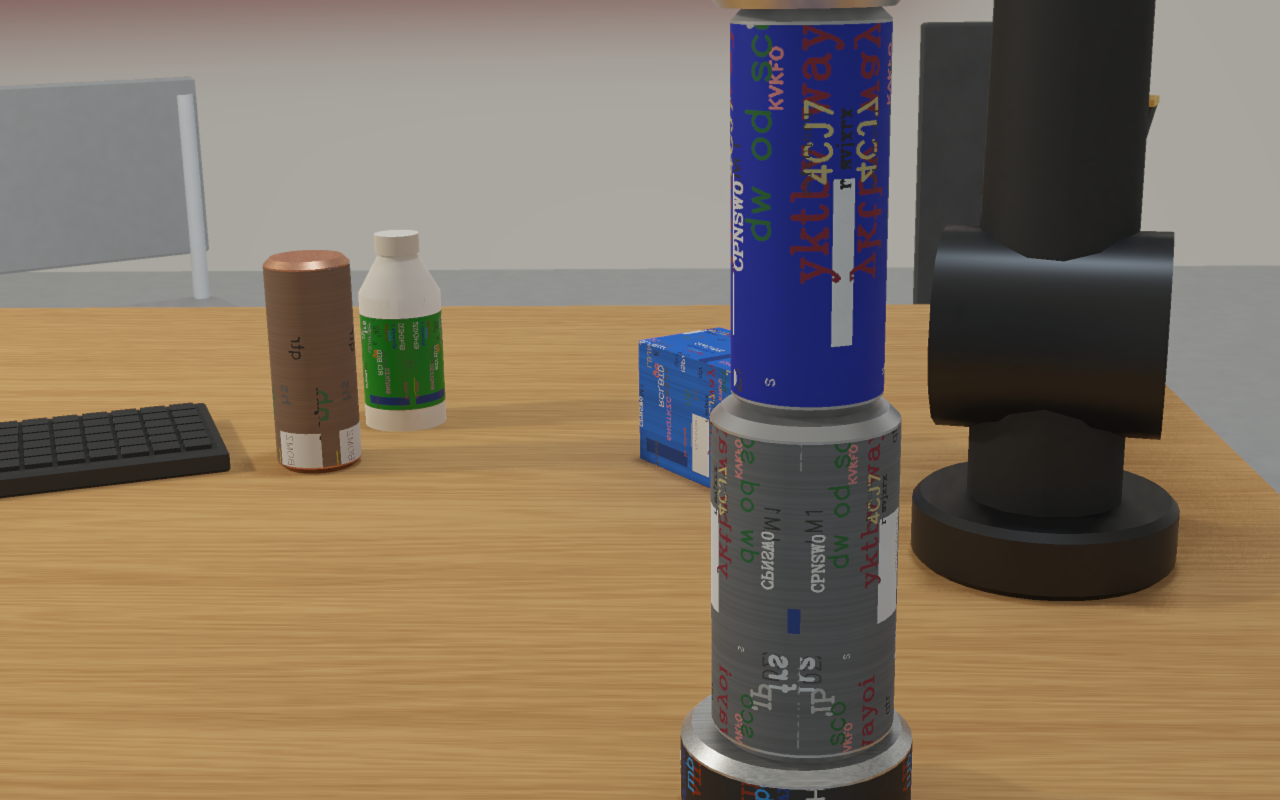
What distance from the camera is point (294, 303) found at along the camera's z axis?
0.989 meters

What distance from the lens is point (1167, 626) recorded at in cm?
76.8

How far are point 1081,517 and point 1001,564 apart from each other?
50 millimetres

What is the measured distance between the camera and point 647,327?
4.647ft

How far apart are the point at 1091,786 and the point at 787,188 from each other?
0.267 meters

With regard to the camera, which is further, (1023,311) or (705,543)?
(705,543)

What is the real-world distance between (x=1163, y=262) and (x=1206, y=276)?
16.106 ft

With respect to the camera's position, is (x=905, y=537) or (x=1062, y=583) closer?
(x=1062, y=583)

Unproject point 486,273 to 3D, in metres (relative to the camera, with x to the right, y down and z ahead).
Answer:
(-0.532, -0.439, 5.650)

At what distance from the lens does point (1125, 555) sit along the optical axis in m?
0.794

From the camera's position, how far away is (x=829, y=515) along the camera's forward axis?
0.541 m

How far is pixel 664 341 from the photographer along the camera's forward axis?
101.5 cm

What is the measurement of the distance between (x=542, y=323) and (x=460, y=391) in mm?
239

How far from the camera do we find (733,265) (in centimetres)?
55.0

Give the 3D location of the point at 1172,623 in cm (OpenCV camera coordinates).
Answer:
(25.2, 10.6, 77.1)

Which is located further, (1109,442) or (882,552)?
(1109,442)

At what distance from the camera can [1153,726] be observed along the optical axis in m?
0.668
